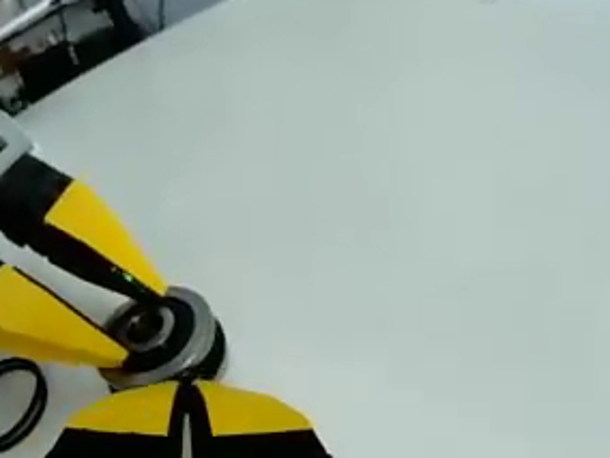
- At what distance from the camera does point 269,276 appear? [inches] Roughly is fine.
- 7 in
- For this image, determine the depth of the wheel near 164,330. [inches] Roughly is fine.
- 5 in
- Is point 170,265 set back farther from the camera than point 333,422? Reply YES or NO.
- YES
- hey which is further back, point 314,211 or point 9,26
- point 9,26
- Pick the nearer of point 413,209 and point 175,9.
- point 413,209
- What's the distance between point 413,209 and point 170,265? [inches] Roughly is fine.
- 4 in
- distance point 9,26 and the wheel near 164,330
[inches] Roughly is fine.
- 22 in
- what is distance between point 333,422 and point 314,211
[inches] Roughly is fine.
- 4 in
